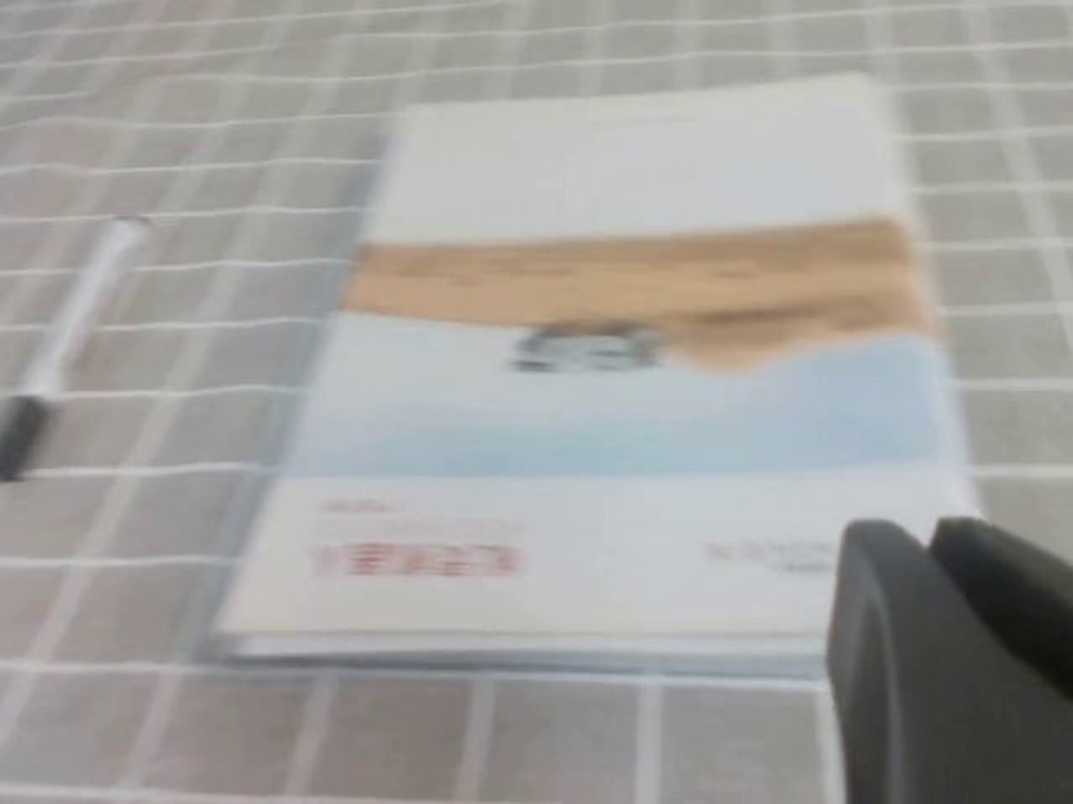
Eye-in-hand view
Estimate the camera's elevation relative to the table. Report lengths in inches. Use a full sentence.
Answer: The camera is 10.5 inches above the table.
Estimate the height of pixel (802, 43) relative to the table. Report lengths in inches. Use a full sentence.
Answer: Measured up from the table, pixel (802, 43) is at 0.0 inches.
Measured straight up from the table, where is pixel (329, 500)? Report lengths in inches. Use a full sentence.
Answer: Pixel (329, 500) is 0.7 inches above the table.
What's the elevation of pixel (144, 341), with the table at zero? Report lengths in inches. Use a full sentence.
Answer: Pixel (144, 341) is 0.0 inches above the table.
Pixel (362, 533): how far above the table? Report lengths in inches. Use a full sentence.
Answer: Relative to the table, the height of pixel (362, 533) is 0.7 inches.
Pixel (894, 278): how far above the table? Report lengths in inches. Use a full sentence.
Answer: Measured up from the table, pixel (894, 278) is at 0.7 inches.
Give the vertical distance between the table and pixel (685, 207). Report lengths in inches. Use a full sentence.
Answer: Relative to the table, the height of pixel (685, 207) is 0.6 inches.
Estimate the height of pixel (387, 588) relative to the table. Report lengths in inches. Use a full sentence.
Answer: Relative to the table, the height of pixel (387, 588) is 0.7 inches.
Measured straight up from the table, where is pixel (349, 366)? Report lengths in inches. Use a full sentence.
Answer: Relative to the table, the height of pixel (349, 366) is 0.6 inches.
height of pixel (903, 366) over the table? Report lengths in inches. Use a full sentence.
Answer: Relative to the table, the height of pixel (903, 366) is 0.7 inches.
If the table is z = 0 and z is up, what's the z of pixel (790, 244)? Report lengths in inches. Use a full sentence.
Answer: Relative to the table, the height of pixel (790, 244) is 0.7 inches.
